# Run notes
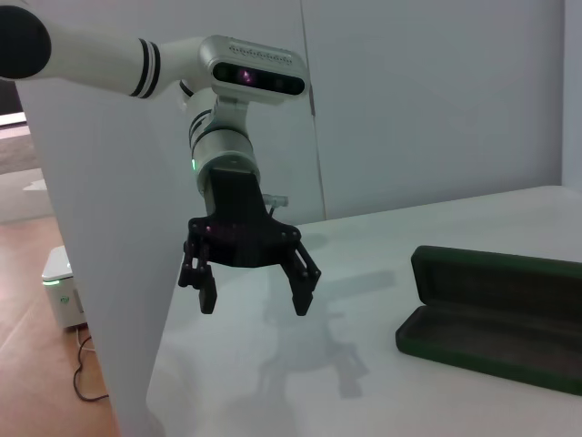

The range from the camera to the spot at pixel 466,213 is 76.5 cm.
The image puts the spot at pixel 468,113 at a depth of 78.3 cm.
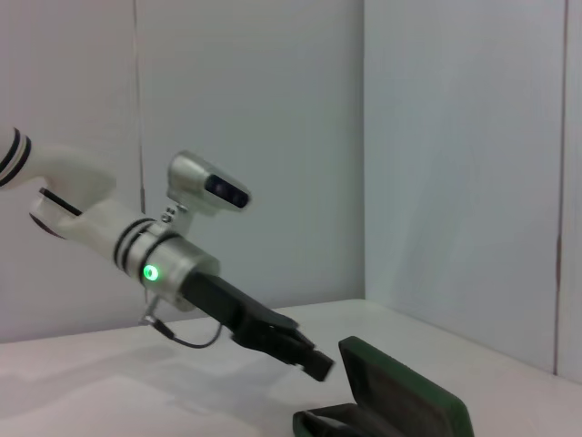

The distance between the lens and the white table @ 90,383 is 57.4 cm.
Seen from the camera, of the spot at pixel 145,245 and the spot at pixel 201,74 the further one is the spot at pixel 201,74.
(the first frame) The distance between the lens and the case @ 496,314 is 51.8 cm.
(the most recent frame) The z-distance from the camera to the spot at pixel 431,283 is 74.4 cm.
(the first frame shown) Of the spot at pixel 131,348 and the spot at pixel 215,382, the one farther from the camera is the spot at pixel 131,348.
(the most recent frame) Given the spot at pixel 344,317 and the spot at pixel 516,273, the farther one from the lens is the spot at pixel 344,317.
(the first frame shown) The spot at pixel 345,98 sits 75.0 cm from the camera.
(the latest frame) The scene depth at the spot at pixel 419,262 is 76.5 cm.
